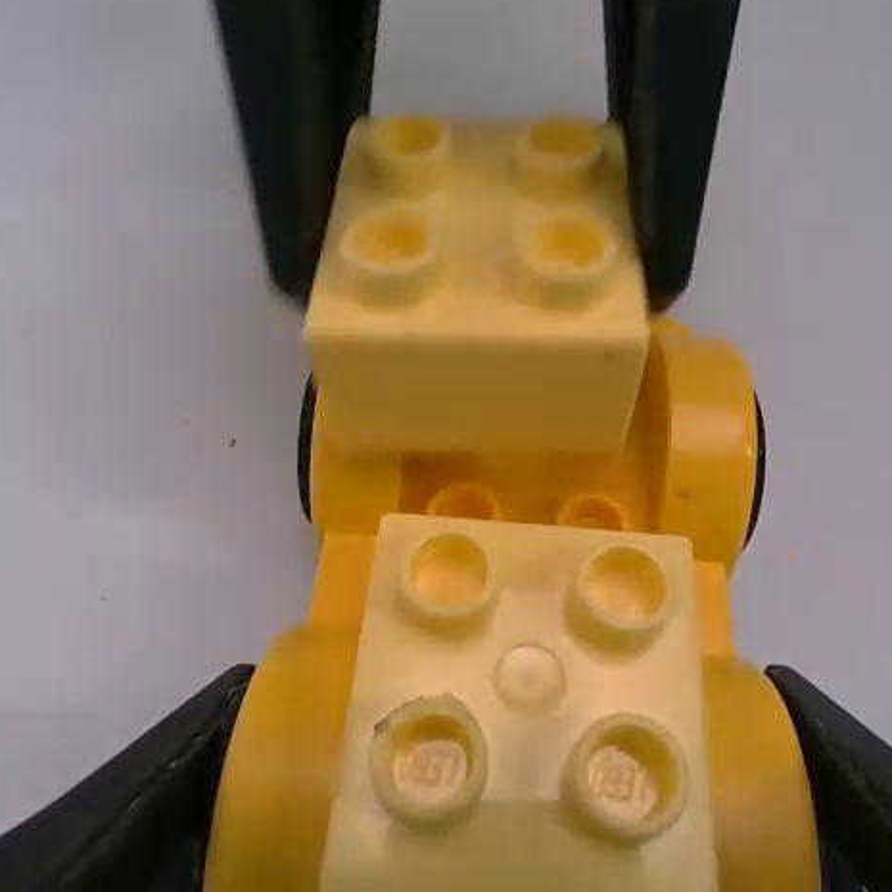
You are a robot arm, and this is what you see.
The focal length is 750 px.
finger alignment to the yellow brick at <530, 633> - right: 2 mm / up: 27 mm
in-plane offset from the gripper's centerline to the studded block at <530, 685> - right: 2 mm / up: 24 mm
